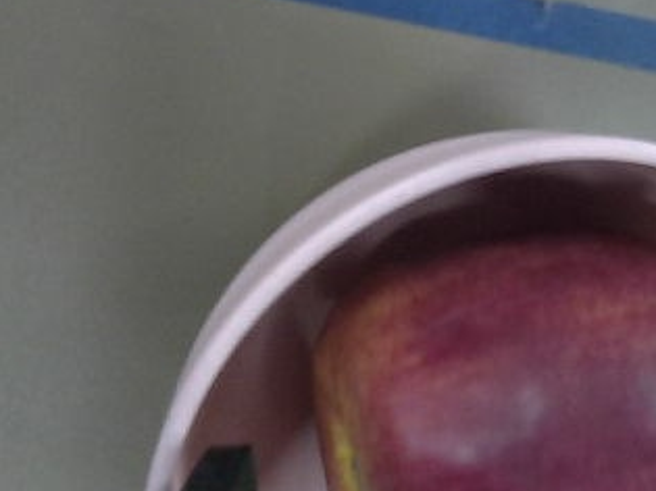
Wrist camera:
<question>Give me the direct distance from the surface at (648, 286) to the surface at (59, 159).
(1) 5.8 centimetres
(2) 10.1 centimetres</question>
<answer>(2)</answer>
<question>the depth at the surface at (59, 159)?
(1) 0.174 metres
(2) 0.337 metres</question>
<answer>(1)</answer>
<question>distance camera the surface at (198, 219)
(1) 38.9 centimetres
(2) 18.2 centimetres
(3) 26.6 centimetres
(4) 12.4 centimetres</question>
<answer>(2)</answer>
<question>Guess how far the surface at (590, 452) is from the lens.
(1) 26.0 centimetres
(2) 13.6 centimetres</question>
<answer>(2)</answer>
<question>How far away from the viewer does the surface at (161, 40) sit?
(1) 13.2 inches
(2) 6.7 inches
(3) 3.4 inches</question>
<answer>(2)</answer>
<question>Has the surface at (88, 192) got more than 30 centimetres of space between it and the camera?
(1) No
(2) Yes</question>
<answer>(1)</answer>
